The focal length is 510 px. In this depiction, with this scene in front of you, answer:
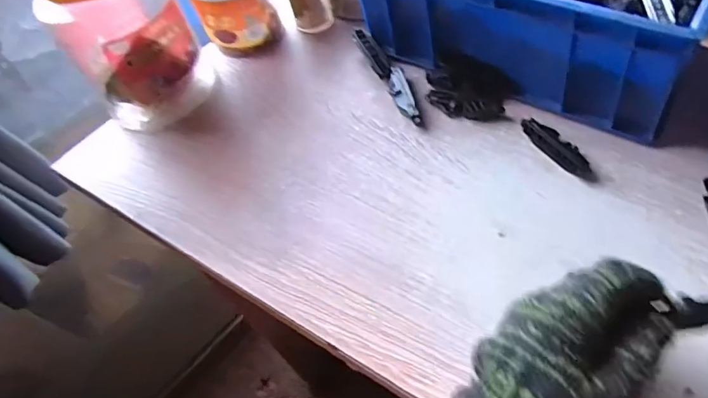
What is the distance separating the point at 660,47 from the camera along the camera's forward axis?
35.1 centimetres

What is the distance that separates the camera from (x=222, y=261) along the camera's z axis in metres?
0.457

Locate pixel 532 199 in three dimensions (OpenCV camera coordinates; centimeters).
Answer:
(15.7, 0.0, 42.5)

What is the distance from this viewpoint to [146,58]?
1.707ft

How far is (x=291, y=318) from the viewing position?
0.409 meters

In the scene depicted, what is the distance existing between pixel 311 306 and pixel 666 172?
1.062 feet

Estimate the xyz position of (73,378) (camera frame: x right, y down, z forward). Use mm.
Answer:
(-587, 384, 1223)

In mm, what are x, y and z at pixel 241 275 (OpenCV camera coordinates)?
(-90, 63, 446)

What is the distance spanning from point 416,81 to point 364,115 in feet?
0.218

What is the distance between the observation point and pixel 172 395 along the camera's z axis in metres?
1.180

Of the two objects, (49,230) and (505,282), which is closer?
(505,282)

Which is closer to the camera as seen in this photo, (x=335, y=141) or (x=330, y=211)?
(x=330, y=211)

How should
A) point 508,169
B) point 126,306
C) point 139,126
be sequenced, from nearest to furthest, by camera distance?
point 508,169 < point 139,126 < point 126,306

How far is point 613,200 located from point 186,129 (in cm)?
43.5

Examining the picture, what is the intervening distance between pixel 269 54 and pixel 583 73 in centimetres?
37.3

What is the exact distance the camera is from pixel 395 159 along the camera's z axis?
0.481 meters

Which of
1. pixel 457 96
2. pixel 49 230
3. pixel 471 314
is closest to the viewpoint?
pixel 471 314

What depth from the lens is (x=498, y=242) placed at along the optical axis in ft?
1.345

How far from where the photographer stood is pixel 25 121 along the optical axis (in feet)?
3.303

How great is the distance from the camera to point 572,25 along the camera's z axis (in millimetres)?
382

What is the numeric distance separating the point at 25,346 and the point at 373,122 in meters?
0.932

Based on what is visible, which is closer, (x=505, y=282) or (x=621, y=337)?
(x=621, y=337)

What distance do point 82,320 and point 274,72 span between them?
91.8 cm
